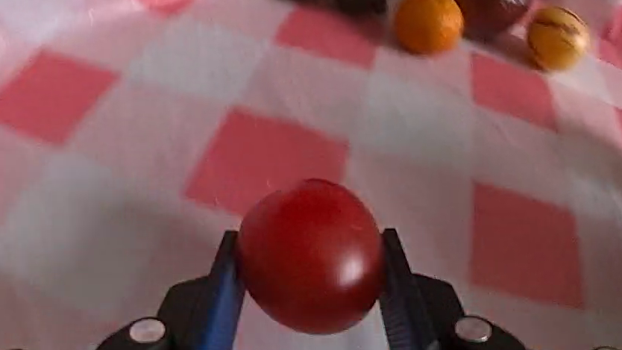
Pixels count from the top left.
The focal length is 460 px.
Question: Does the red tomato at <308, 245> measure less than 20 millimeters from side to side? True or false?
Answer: False.

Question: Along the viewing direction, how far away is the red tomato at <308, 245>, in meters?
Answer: 0.104

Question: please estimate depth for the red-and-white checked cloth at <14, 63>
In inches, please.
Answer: 7.9

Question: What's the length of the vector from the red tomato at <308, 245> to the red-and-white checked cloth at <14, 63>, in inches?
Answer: 7.6

